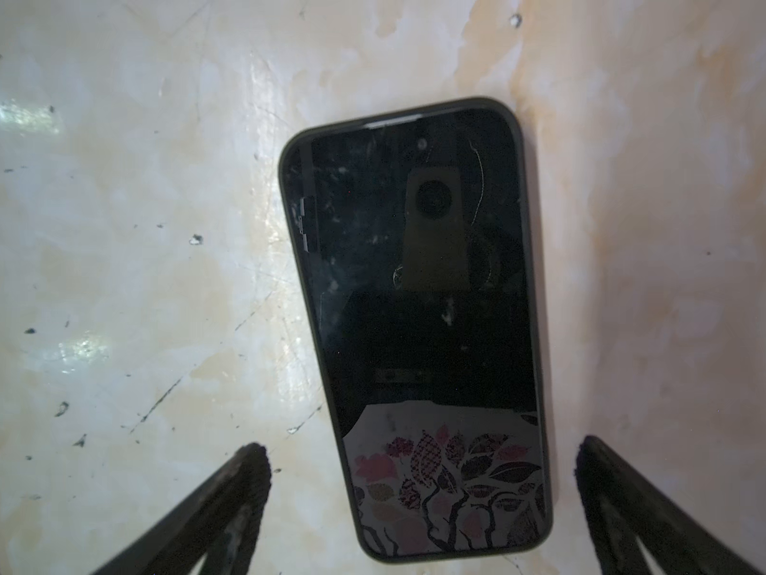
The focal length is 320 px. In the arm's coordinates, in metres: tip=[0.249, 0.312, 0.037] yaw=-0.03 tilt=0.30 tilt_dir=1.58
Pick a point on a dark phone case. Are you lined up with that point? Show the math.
Dark phone case: at (515, 549)
Going straight down, the gripper lands at: (417, 415)
Gap right in the picture ≈ 0.038 m
Gap up in the picture ≈ -0.055 m
Picture right, in the arm's axes = (cos(yaw), sin(yaw)) = (cos(-0.03), sin(-0.03)) = (1.000, -0.030)
Picture up, in the arm's axes = (-sin(yaw), cos(yaw)) = (0.030, 1.000)
Move = gap right × picture right + gap up × picture up = 0.038 × (1.000, -0.030) + (-0.055) × (0.030, 1.000) = (0.036, -0.056) m
Goal = tip + move = (0.249, 0.312) + (0.036, -0.056) = (0.285, 0.256) m
Length of the move = √(0.036² + (-0.056)²) = 0.067 m
Lined up (within 0.02 m)? 0.067 ≥ 0.02, so no
